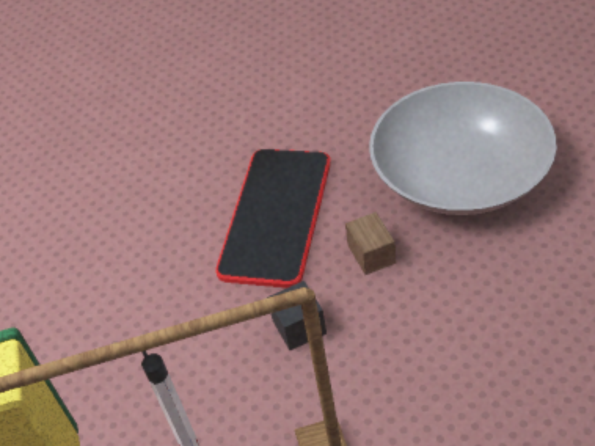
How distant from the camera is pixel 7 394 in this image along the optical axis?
36.3cm

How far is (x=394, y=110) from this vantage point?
0.758 m

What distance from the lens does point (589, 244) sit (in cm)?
68.5

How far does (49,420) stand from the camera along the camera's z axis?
39.6cm

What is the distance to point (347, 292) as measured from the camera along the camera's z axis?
0.681 metres

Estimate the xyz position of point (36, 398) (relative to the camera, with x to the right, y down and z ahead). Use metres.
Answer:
(-0.114, 0.076, 0.385)

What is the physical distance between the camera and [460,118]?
772 mm

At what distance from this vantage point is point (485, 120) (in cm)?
76.6

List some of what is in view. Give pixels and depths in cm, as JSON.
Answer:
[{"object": "block", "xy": [371, 244], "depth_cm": 67.4}, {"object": "phone", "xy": [275, 219], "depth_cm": 72.8}, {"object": "pencil", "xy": [175, 413], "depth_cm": 38.7}]

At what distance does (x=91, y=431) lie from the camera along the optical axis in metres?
0.628
